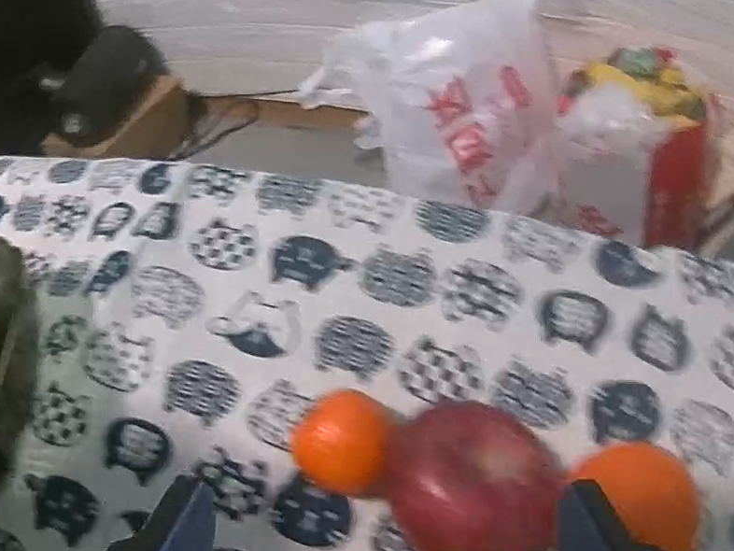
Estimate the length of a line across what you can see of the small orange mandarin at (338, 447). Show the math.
Physical size ≈ 4.5 cm
Edges: (324, 489), (358, 391)
Size in pixels = √((358 - 324)² + (489 - 391)²) = 104 px
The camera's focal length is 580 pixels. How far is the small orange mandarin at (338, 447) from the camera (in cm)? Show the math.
Distance from the camera = focal length × physical size / size in pixels = 580 × 4.5 / 104 = 25.1 cm
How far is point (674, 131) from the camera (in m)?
0.51
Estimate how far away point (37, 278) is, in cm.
35.7
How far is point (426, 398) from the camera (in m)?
0.29
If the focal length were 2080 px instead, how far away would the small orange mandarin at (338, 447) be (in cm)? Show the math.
Distance from the camera = focal length × physical size / size in pixels = 2080 × 4.5 / 104 = 90.0 cm
